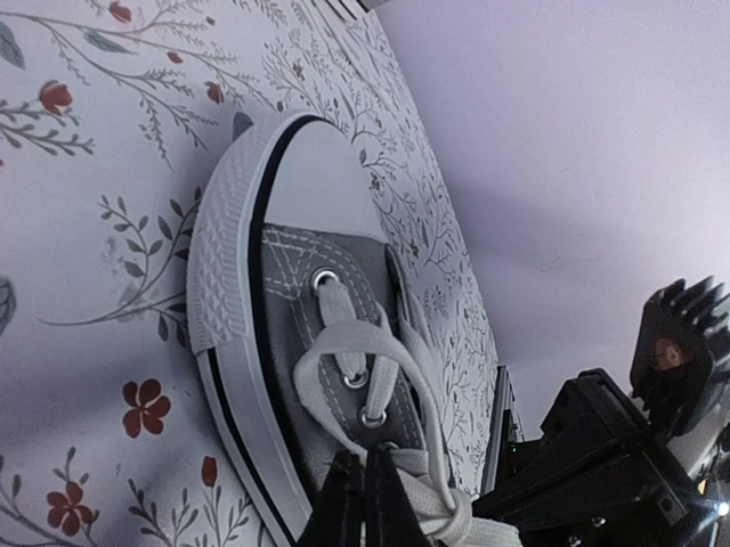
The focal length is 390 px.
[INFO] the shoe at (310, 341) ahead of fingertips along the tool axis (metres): 0.030
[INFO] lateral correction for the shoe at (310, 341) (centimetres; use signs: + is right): -1.5
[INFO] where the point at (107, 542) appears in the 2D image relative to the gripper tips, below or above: below
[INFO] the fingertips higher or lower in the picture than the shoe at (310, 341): lower
